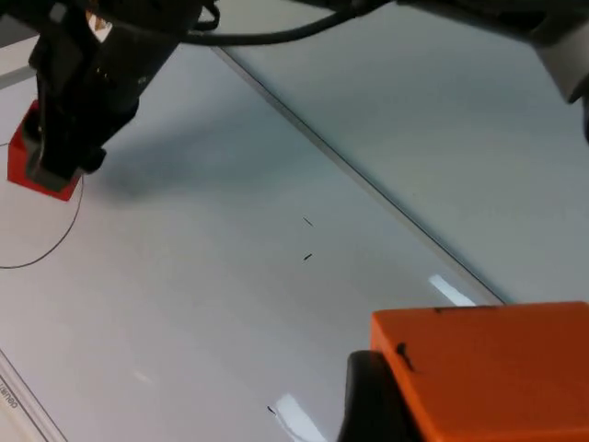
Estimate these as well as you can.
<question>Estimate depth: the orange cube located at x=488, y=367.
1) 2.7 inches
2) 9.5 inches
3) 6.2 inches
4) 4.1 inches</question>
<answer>4) 4.1 inches</answer>
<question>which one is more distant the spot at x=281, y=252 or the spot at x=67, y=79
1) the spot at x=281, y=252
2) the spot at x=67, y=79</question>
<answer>1) the spot at x=281, y=252</answer>
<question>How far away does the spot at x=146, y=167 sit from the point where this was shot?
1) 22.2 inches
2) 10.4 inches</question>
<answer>1) 22.2 inches</answer>
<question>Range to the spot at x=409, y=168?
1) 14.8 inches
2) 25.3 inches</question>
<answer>2) 25.3 inches</answer>
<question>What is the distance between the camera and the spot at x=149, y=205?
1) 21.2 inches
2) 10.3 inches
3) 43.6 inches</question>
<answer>1) 21.2 inches</answer>
